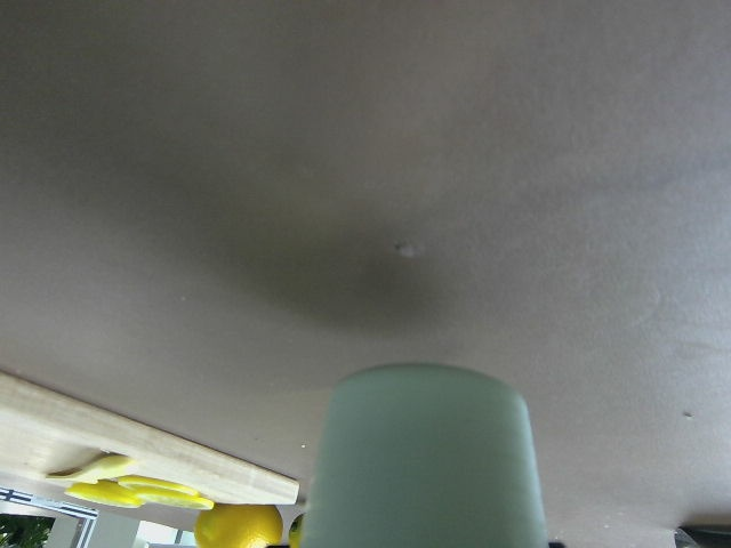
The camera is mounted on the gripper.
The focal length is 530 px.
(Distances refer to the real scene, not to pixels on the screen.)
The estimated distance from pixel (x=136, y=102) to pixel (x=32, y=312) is 5 inches.
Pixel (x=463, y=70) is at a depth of 3 inches.
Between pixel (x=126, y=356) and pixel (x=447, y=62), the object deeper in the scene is pixel (x=126, y=356).
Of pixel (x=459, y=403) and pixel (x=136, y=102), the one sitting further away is pixel (x=459, y=403).
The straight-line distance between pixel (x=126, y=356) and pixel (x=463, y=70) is 8 inches.
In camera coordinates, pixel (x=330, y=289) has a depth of 6 inches.
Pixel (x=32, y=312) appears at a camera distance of 8 inches.
